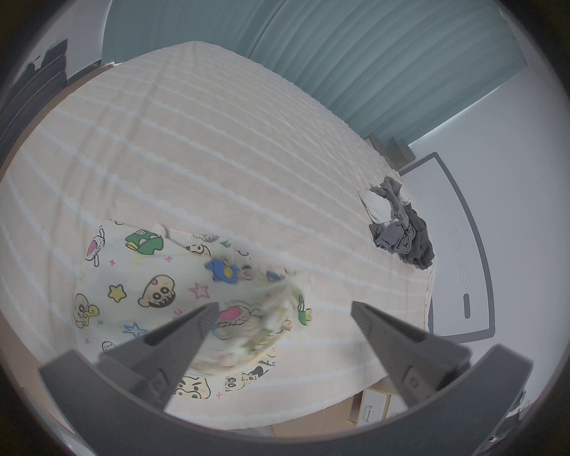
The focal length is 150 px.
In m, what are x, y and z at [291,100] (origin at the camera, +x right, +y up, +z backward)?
(0.034, 0.628, -0.625)

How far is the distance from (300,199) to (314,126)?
1.540 feet

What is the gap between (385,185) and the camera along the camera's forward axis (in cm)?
58.5

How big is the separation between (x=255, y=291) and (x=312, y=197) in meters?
0.29

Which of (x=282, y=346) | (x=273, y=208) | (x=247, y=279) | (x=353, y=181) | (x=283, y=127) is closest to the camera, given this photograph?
(x=247, y=279)

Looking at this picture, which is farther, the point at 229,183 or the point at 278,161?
the point at 278,161

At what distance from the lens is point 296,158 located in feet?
1.46

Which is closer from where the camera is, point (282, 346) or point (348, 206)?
point (282, 346)

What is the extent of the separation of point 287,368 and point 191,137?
0.50 m

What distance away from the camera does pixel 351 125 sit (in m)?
1.23

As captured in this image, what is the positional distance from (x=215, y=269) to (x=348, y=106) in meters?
1.56

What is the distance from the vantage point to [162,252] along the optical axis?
0.15 meters

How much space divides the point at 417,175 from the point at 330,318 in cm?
152.8

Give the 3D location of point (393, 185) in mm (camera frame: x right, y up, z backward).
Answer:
(476, 185, -575)

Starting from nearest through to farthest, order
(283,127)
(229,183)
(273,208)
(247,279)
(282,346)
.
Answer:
(247,279)
(282,346)
(229,183)
(273,208)
(283,127)

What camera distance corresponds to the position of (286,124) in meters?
0.50

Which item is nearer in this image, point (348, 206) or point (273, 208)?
point (273, 208)

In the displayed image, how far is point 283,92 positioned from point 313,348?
1005mm

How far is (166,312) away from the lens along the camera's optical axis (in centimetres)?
14.8

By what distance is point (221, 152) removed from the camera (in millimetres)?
306

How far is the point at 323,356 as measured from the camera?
26.0cm

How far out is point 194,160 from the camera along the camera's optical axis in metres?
0.27

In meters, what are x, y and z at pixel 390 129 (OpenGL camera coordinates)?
(1.087, 1.013, -1.221)
